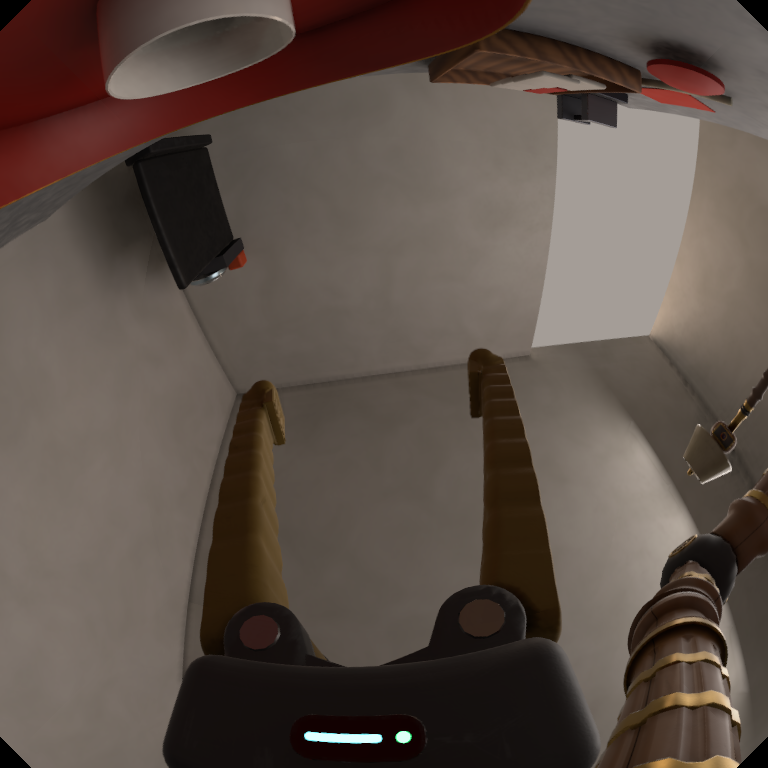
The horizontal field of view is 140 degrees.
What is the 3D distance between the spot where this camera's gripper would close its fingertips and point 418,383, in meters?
1.81

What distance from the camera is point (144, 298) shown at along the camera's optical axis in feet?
3.95

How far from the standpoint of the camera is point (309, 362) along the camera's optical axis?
2017 millimetres

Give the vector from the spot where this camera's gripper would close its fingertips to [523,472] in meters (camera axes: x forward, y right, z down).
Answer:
(-0.140, 0.054, 0.025)

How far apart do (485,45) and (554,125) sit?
140.1 cm

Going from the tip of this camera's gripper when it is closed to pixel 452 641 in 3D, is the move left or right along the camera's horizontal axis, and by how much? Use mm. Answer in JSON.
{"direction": "right", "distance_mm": 21}

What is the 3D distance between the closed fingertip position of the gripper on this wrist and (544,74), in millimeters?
478

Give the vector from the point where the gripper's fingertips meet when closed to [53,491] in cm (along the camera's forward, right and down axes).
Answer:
(34.9, -109.5, 35.5)

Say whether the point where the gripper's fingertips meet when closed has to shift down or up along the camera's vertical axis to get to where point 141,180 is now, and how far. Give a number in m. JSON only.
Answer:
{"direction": "up", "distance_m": 0.635}

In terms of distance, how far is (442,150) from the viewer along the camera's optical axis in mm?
1174

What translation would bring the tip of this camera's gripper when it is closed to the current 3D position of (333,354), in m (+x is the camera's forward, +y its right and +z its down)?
(1.753, -0.315, -0.192)

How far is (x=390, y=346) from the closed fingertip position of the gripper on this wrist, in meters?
1.76

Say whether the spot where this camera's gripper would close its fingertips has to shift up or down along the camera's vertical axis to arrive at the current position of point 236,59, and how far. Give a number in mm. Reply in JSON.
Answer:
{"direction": "up", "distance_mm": 267}

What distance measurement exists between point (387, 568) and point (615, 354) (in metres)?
2.23

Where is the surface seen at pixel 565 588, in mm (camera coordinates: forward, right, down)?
(1014, 798, 899)

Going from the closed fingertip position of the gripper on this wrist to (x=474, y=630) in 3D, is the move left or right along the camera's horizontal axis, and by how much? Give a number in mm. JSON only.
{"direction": "right", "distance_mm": 25}

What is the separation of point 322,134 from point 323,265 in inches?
27.21

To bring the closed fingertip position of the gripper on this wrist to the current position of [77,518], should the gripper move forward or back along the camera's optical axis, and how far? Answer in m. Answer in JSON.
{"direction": "forward", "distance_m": 0.423}

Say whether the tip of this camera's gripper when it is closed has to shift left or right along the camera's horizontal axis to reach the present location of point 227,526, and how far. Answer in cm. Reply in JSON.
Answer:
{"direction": "left", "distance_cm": 4.3}

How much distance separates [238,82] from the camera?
9.22 inches
